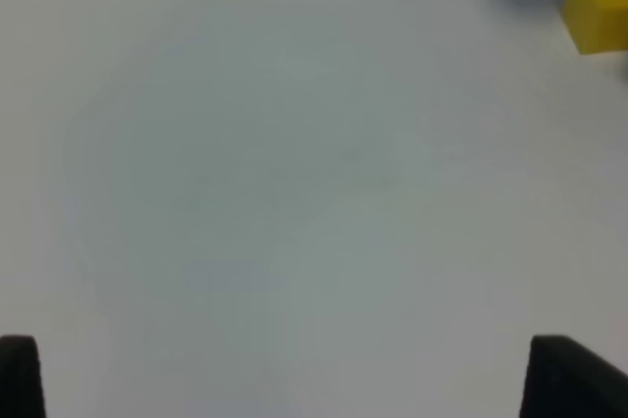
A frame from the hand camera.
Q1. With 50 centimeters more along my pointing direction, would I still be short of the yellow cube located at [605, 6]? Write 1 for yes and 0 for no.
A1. 0

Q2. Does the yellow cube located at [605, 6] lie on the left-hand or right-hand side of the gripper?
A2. right

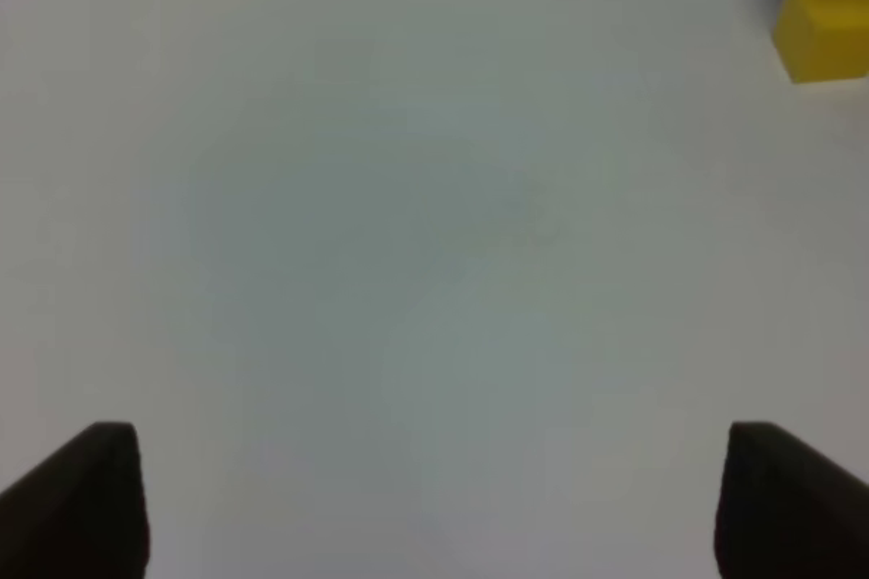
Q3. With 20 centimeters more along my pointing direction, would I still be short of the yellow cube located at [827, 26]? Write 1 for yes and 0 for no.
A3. 1

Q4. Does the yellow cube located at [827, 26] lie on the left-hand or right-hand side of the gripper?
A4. right

